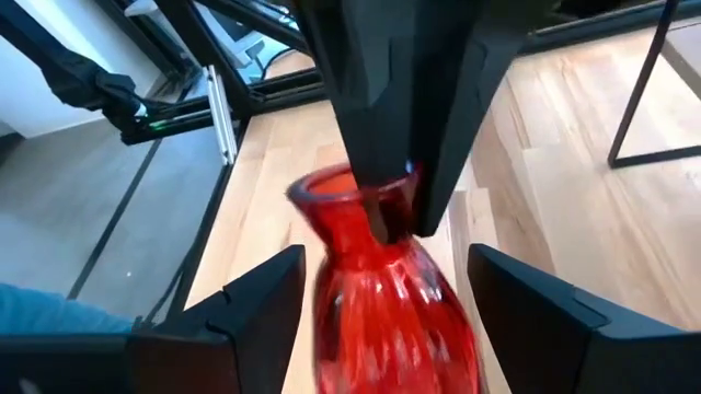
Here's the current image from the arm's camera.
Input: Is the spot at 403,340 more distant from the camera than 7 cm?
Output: Yes
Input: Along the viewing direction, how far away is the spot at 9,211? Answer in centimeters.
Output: 241.6 cm
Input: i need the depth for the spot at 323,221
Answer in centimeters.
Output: 8.6 cm
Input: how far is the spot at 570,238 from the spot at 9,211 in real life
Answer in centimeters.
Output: 333.3 cm
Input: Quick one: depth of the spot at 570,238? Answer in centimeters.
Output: 33.1 cm
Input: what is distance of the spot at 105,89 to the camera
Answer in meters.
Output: 0.597 m
